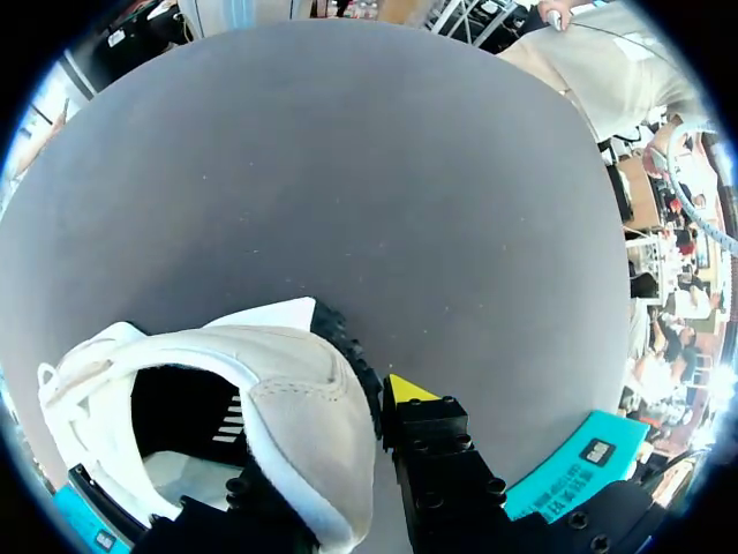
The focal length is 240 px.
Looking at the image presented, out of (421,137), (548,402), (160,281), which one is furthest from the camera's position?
(548,402)

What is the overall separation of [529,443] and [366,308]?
27.6 cm

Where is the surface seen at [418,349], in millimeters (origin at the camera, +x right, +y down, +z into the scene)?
(37, 48, 169)

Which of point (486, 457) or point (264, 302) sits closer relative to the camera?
point (264, 302)

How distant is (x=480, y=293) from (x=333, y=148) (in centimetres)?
16.1

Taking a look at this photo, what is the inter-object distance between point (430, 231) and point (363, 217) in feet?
0.17

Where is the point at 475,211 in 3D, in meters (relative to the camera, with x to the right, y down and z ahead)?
(0.092, -0.060, 0.187)

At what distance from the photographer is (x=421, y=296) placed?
17.1cm

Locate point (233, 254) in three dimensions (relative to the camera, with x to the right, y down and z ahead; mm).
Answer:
(-87, -18, 142)

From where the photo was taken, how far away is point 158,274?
12.7 cm

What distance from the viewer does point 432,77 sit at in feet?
0.62

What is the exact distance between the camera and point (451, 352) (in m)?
0.18

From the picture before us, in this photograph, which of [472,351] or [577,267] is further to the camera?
[577,267]

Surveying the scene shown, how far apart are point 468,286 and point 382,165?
11.5cm

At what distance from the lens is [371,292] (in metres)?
0.16

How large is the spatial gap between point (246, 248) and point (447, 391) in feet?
0.60

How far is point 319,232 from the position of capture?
0.16 metres

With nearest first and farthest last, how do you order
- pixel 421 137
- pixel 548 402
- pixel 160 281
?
pixel 160 281 → pixel 421 137 → pixel 548 402

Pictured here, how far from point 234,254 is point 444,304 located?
152 millimetres

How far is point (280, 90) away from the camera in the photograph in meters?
0.15

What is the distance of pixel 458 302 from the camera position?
0.18 m

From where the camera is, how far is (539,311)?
203 mm

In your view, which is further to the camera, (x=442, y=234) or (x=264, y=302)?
(x=442, y=234)
